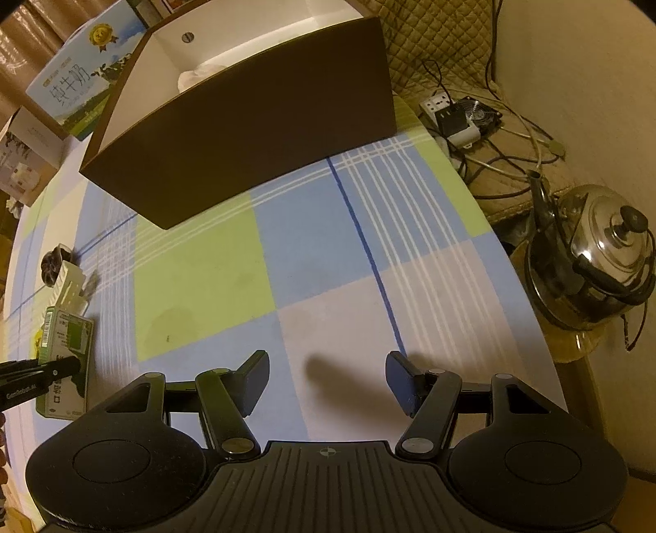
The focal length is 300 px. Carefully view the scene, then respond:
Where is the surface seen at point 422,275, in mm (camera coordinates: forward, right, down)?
(199, 63, -6)

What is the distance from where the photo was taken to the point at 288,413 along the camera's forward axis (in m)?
0.191

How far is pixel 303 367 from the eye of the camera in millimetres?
200

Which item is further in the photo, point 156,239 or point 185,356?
point 156,239

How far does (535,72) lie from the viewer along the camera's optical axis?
467mm

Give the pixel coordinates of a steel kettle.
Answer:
(595, 263)

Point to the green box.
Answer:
[68,357]

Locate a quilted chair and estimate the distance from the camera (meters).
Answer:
[435, 45], 0.533 meters

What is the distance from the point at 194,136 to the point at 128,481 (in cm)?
21.5

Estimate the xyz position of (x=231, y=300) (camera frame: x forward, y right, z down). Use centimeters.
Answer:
(23.1, -7.4, 1.2)

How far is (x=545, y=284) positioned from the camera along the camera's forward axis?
44.3cm

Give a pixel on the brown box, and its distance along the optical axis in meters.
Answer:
[254,123], 0.196 meters

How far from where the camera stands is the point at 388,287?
203mm

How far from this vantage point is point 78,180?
38.6 centimetres

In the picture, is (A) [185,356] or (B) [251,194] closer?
(A) [185,356]

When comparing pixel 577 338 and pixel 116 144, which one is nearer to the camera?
pixel 116 144

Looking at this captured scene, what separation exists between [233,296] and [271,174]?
11.0 cm

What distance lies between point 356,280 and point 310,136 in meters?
0.119

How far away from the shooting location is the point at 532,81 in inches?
19.51

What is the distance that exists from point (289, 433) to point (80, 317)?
25.6 cm

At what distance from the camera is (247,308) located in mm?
225
